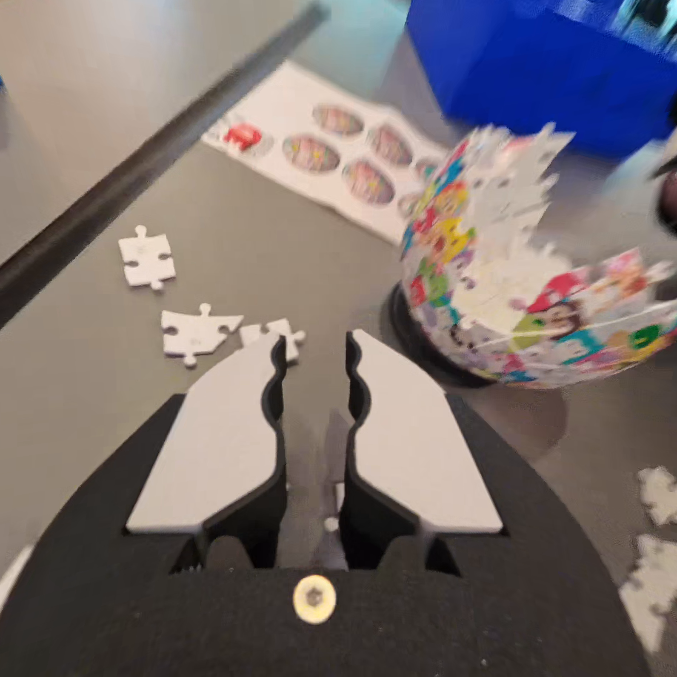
Along the viewing direction, how far away is the surface at (367, 200)?
=> 10.7 inches
Find the distance between the surface at (117, 441) and the camera.
=> 5.5 inches
Work out how far the surface at (220, 359) is from the camera's viewpoint.
=> 6.8 inches
what is distance of the surface at (463, 282) to the camera
=> 5.6 inches
Tell me how far it is between the surface at (463, 282) and the surface at (367, 200).
=> 6.1 inches
Compute the depth of the surface at (5, 270) in camera coordinates.
=> 6.3 inches
